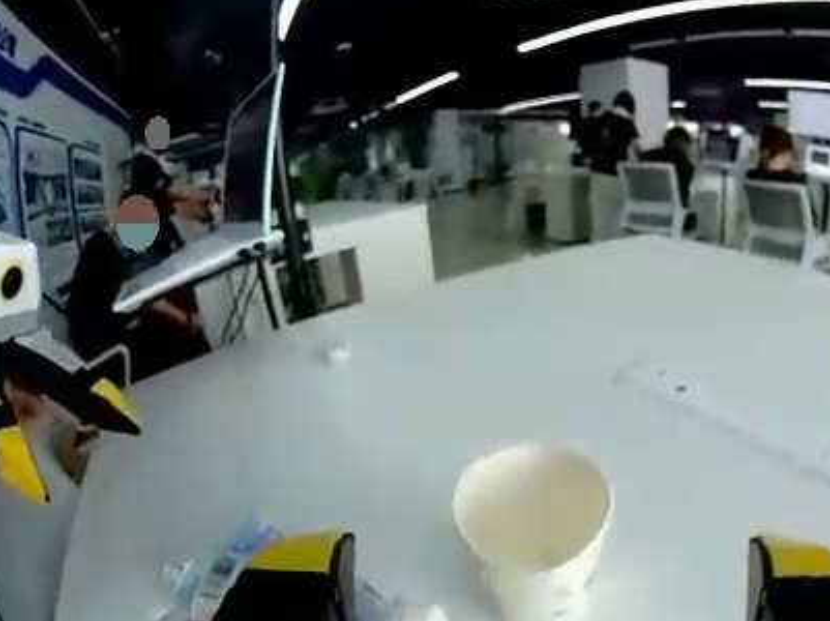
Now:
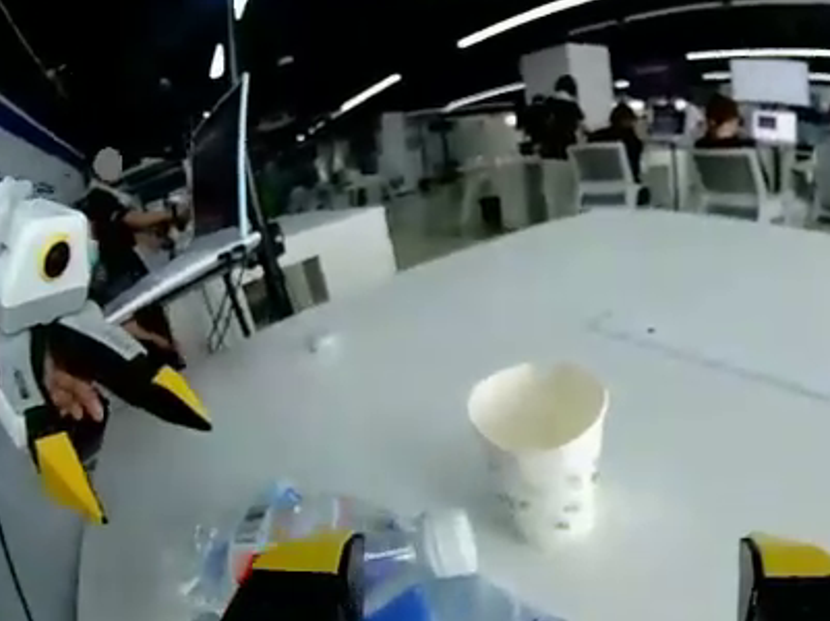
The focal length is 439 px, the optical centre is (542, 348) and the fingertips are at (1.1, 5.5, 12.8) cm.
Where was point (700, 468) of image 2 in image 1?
[709, 569]
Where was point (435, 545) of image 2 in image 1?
out of view
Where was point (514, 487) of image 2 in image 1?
[497, 588]
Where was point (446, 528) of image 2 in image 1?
[418, 620]
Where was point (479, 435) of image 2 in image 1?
[462, 535]
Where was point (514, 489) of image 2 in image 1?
[497, 589]
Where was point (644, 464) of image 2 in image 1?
[650, 557]
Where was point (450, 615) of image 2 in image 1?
out of view
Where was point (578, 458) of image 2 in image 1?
[569, 574]
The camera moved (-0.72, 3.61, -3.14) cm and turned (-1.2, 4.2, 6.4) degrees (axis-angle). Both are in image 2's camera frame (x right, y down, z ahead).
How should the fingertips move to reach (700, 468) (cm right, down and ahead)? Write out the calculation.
Same point in image 1: (709, 569)
Lens distortion: too large to triangulate
Depth by eye ≈ 25.7 cm
Right of the camera ≈ 10.0 cm
Down from the camera ≈ 7.6 cm
From the fingertips = (right, down, depth) − fingertips = (10.0, 7.6, 25.7) − (1.1, 5.5, 12.8) = (8.9, 2.1, 12.9) cm
Is that point where the fingertips would close? no
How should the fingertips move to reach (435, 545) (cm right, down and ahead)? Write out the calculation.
Same point in image 1: out of view, so can't triangulate
Depth by eye ≈ 16.9 cm
Right of the camera ≈ -4.6 cm
Down from the camera ≈ 8.4 cm
From the fingertips = (right, down, depth) − fingertips = (-4.6, 8.4, 16.9) − (1.1, 5.5, 12.8) = (-5.7, 2.9, 4.1) cm
Is that point where the fingertips would close? no
